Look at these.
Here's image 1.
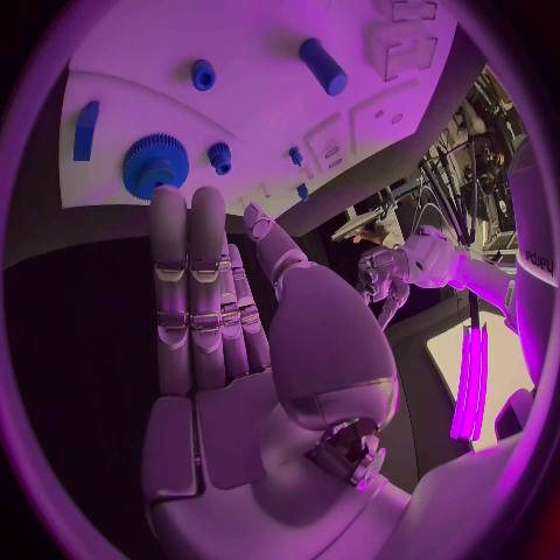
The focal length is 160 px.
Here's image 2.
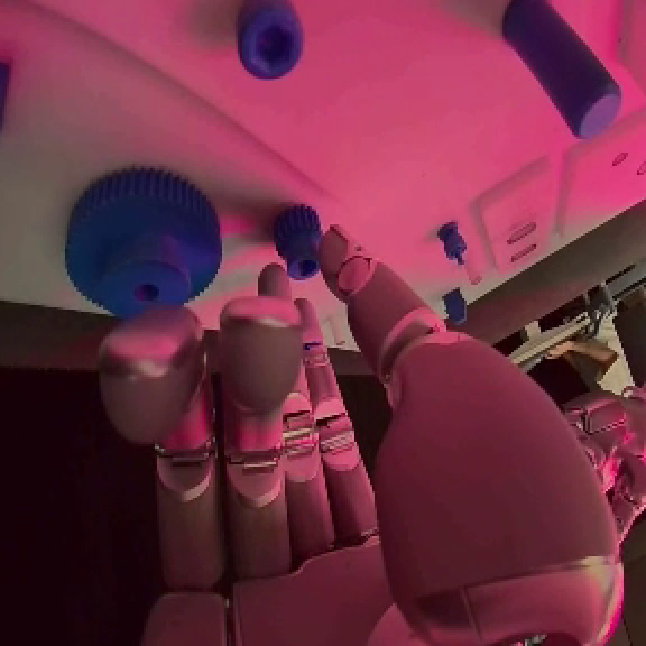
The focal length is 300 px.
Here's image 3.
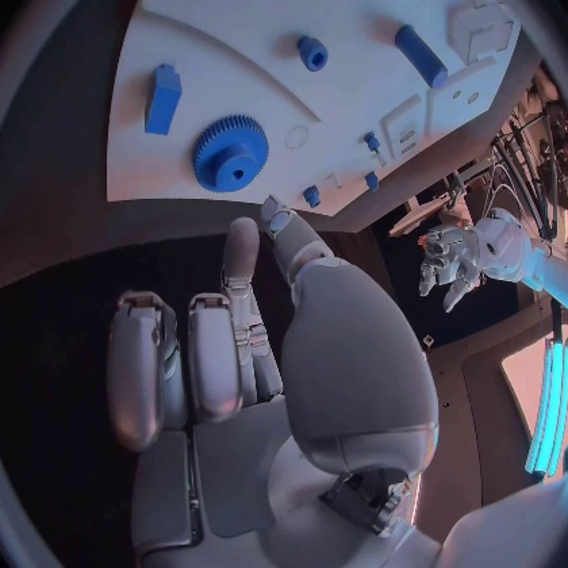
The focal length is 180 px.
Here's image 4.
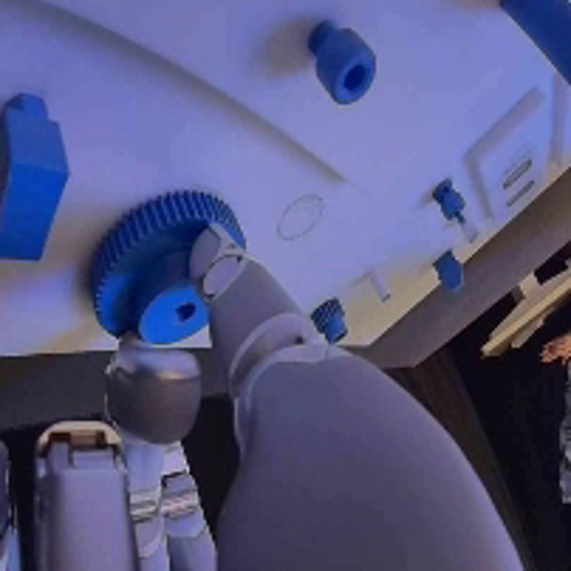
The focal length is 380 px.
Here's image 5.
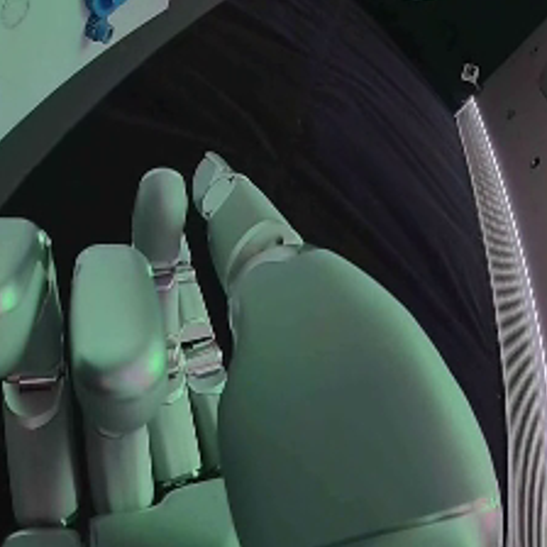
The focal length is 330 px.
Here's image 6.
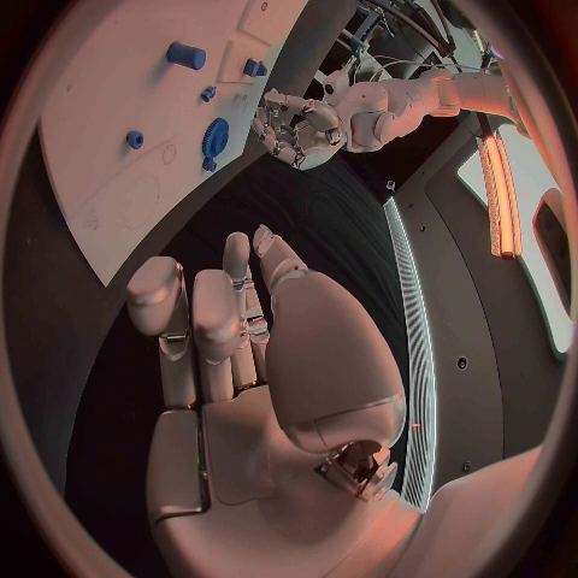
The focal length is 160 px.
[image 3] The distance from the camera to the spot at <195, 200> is 16.4cm.
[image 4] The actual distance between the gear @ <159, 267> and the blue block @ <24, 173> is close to 6.2cm.
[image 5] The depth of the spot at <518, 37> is 227.0cm.
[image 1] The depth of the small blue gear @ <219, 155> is 12.3cm.
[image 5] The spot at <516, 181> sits 173.6cm from the camera.
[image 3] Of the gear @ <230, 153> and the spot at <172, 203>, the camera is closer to the gear @ <230, 153>.
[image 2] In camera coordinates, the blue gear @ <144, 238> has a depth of 9.5cm.
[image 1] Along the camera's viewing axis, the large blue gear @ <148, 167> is 8.7cm out.
